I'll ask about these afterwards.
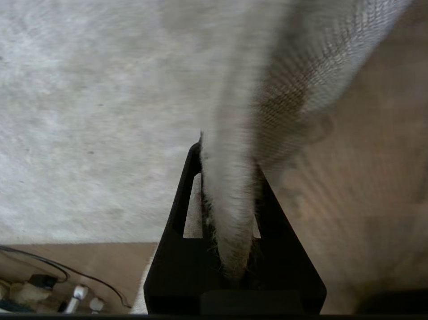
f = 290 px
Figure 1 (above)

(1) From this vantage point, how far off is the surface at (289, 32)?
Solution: ~19.8 cm
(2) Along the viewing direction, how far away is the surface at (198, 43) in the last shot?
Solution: ~23.0 cm
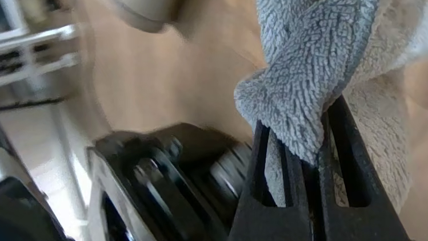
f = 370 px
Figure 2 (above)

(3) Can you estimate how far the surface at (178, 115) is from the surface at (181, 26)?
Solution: ~21.1 cm
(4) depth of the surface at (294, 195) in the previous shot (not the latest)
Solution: ~36.6 cm
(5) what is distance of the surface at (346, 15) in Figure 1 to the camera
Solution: ~19.8 cm
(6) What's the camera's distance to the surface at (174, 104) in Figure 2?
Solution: ~82.6 cm
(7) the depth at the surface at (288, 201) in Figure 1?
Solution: ~37.7 cm
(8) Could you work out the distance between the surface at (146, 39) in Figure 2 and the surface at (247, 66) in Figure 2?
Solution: ~37.8 cm
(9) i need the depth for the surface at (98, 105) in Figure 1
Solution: ~30.2 cm
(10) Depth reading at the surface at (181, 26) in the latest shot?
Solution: ~68.6 cm
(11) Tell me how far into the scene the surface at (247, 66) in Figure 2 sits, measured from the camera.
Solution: ~55.1 cm
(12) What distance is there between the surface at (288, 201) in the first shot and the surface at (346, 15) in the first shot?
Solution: ~23.3 cm
